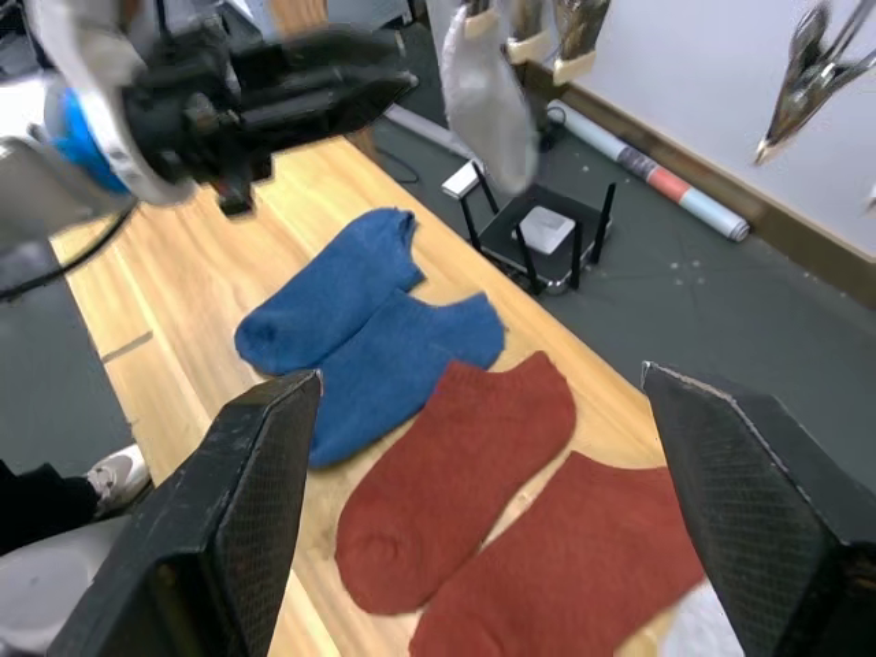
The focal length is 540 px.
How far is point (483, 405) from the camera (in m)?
0.366
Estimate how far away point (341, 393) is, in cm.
38.4
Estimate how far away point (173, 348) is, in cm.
44.1
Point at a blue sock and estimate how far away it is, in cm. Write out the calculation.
Position in the image: (366, 263)
Edge pixels: (247, 362), (415, 228)
Size in pixels = √((415 − 247)² + (362 − 228)²) = 215 px
True size ≈ 17.5 cm
Distance from the camera = focal length × true size ÷ size in pixels = 540 × 17.5 ÷ 215 = 44.0 cm
